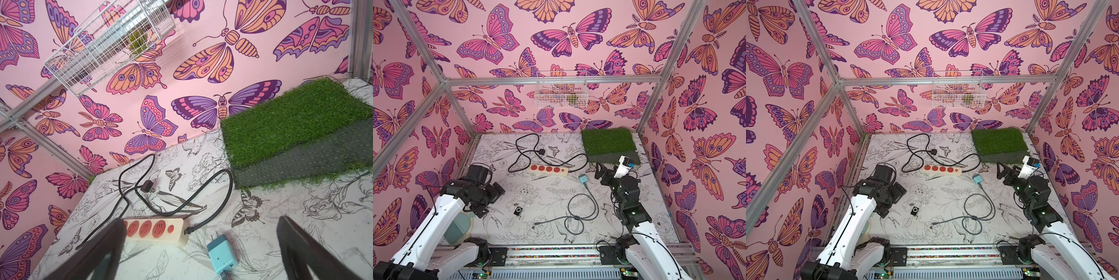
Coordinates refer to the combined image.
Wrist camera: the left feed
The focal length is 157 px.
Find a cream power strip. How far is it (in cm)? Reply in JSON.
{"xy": [155, 231], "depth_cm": 37.2}
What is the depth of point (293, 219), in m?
0.287
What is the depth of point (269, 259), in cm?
26.4
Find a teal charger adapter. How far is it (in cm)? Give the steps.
Pixel: (221, 254)
Opposite edges: (210, 260), (233, 250)
Apparent size = √((233 - 210)² + (260 - 250)²) = 25 px
Actual size ≈ 4.4 cm
Depth = focal length · actual size / apparent size = 157 · 4.4 / 25 = 27.6 cm
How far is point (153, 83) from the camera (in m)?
0.548
